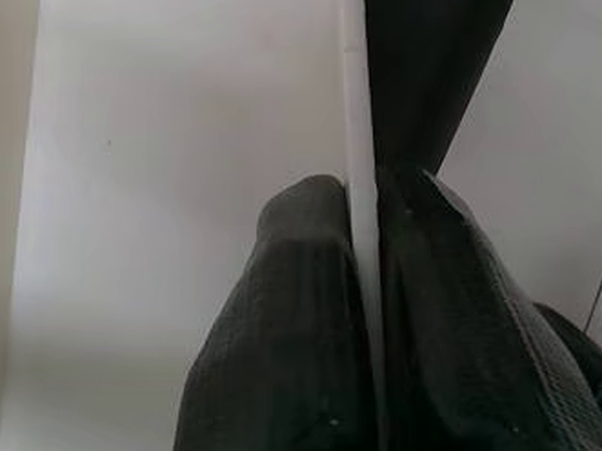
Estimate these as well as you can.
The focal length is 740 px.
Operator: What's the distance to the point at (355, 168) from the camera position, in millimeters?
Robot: Approximately 84 mm.
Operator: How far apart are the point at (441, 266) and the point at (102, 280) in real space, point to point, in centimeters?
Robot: Approximately 9.5 cm.
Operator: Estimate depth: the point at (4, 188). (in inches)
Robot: Approximately 6.0 in.
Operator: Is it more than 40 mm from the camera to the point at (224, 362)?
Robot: Yes.
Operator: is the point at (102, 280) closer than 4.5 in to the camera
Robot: No.
